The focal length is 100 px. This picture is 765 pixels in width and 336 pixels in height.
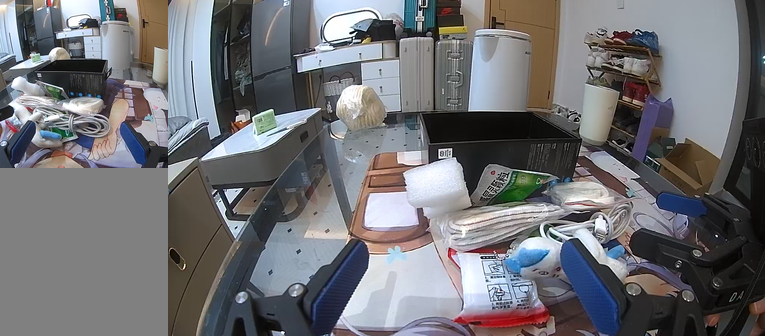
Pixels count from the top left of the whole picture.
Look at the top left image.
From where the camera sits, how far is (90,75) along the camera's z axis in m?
0.206

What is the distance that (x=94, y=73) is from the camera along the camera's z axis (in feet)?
0.664

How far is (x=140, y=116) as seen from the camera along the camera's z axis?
182 mm

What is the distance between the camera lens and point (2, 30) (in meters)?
2.238

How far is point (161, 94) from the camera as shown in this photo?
24.3 cm

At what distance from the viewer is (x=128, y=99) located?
9.35 inches

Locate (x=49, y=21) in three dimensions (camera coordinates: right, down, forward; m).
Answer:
(-0.740, -1.423, 1.900)

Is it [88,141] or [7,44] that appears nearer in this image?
[88,141]

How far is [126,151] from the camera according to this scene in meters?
0.119

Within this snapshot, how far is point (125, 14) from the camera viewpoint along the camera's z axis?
5.107 ft

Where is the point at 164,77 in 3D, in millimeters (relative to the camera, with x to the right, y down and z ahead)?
(283, -33, 279)

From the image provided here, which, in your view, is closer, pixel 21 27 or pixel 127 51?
pixel 127 51

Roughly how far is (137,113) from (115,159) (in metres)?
0.114

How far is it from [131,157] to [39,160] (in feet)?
0.451

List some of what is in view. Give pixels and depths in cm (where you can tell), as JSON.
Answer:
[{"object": "cable", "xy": [78, 121]}, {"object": "box", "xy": [73, 81], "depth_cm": 22.4}, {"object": "white bin", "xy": [163, 64], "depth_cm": 26.5}]

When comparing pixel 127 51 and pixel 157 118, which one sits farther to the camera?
pixel 127 51

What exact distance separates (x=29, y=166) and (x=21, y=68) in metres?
1.149

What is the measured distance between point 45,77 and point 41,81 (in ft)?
0.066
